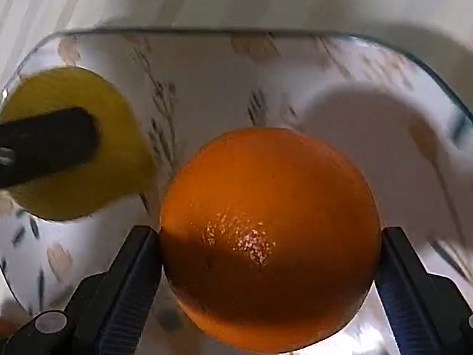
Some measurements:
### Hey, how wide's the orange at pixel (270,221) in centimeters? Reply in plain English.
In reality, the orange at pixel (270,221) is 5.3 cm wide.

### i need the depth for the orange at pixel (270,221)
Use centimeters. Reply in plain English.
The range from the camera to the orange at pixel (270,221) is 9.5 cm.

